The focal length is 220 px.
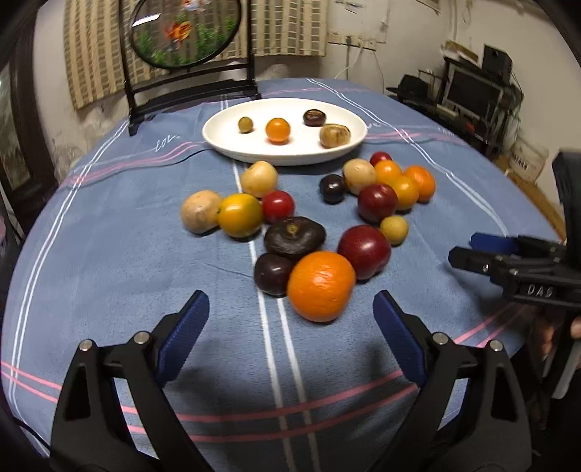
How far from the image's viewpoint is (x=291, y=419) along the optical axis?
0.089 metres

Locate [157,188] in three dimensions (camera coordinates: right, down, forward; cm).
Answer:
(-17.0, -5.3, 24.7)

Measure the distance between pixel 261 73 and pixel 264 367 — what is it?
4.293 feet

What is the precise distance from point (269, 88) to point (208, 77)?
63.3 cm

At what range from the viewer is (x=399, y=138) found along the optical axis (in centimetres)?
35.1

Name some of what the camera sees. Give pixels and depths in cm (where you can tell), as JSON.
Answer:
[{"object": "orange", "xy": [321, 286], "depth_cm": 12.2}, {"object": "plate", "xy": [225, 143]}]

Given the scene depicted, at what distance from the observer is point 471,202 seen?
9.38 inches

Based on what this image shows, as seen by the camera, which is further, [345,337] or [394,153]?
[394,153]

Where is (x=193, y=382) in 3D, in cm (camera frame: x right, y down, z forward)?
(-6.1, 9.5, 10.6)

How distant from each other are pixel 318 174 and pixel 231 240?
135 mm

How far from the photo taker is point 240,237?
0.196m

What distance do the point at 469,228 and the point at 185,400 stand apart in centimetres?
31.7

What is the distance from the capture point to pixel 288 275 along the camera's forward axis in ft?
0.494

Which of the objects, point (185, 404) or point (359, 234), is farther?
point (359, 234)

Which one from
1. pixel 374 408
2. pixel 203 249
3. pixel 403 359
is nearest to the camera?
pixel 403 359

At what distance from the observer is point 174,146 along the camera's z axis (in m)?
0.313

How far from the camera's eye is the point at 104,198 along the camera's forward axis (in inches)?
9.25

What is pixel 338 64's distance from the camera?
1.044 meters
